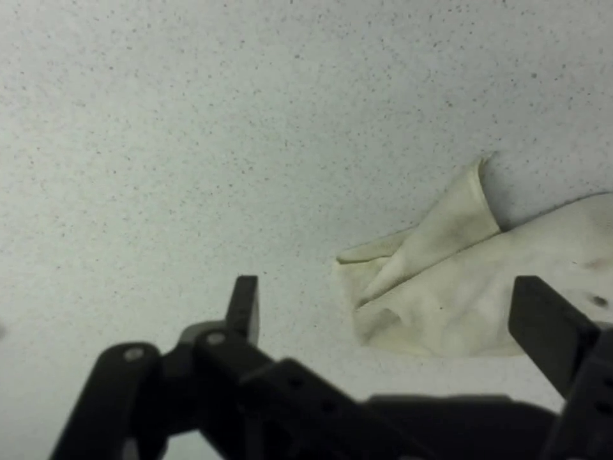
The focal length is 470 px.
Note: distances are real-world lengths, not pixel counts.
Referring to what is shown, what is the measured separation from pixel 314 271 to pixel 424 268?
0.086 meters

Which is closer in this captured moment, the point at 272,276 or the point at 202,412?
the point at 202,412

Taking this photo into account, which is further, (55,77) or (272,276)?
(272,276)

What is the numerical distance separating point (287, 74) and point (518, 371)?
323 millimetres

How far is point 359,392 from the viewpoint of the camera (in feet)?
1.481

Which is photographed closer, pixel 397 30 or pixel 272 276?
pixel 397 30

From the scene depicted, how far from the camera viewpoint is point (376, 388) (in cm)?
44.6

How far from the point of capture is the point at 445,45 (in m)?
0.280

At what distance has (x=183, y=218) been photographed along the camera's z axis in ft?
1.182

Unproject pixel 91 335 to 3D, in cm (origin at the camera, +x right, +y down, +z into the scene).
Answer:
(-20.3, 9.9, 43.6)

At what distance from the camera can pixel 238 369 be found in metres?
0.101

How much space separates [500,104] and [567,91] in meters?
0.038

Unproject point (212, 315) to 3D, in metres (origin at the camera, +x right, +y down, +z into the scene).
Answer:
(-0.083, 0.076, 0.413)

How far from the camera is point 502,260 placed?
35.8 cm

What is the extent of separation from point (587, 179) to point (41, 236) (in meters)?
0.412

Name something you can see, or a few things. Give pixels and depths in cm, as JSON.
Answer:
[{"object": "towel", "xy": [443, 300], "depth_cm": 38.1}]

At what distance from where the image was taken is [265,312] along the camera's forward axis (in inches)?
15.96

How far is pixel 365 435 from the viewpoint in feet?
0.249
